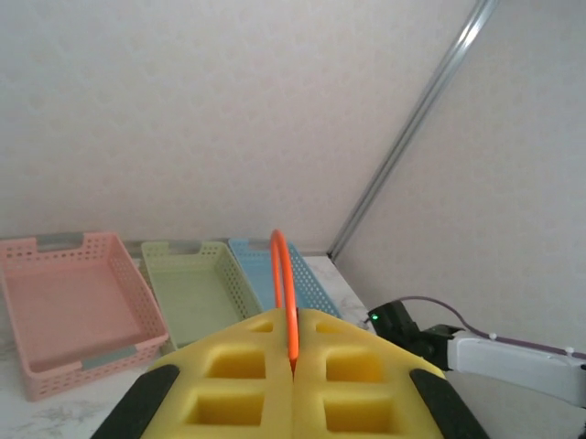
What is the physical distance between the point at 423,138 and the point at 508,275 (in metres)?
0.433

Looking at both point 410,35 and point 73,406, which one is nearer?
point 73,406

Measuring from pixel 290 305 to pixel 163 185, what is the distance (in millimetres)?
765

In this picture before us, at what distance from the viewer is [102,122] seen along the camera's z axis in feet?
2.121

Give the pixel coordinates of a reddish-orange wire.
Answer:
(288, 303)

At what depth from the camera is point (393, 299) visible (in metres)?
1.088

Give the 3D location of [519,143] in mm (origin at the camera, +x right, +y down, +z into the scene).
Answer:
(533, -177, 826)

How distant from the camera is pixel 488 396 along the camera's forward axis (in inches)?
33.70

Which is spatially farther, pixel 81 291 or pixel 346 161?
pixel 346 161

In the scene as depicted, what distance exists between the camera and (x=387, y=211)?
1.117 metres

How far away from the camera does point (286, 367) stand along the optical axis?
0.068 meters

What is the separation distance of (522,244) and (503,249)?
1.69 inches

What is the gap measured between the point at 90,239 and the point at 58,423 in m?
0.345

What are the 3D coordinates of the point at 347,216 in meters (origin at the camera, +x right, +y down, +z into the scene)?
(0.188, -0.008, 1.201)

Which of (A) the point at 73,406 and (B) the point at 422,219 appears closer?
(A) the point at 73,406

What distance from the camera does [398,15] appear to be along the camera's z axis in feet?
2.581

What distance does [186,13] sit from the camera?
59.2 cm

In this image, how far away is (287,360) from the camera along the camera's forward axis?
0.070 m
